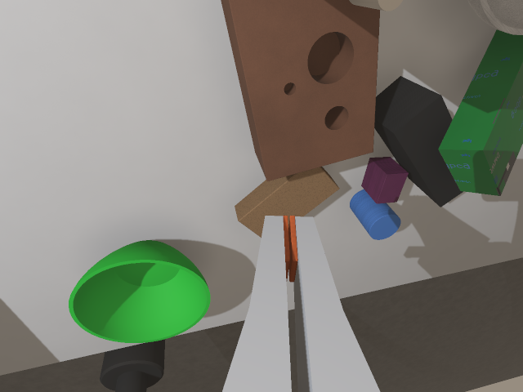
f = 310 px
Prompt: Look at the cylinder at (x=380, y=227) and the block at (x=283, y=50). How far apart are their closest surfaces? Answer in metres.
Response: 0.088 m

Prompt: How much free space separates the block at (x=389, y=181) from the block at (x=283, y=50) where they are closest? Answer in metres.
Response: 0.051 m

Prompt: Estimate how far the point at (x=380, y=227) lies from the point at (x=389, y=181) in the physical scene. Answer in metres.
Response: 0.052 m

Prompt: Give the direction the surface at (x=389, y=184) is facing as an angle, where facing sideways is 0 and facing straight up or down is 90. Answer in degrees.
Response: 90°

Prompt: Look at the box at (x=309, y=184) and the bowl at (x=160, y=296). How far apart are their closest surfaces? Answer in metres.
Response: 0.064 m

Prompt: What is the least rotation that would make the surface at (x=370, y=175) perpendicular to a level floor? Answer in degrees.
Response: 0°

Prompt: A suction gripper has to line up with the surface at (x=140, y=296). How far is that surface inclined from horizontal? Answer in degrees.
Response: 55°

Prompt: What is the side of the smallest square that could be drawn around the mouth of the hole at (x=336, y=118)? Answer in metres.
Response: 0.020 m

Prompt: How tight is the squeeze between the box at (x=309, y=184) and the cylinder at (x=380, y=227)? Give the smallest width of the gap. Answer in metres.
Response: 0.047 m

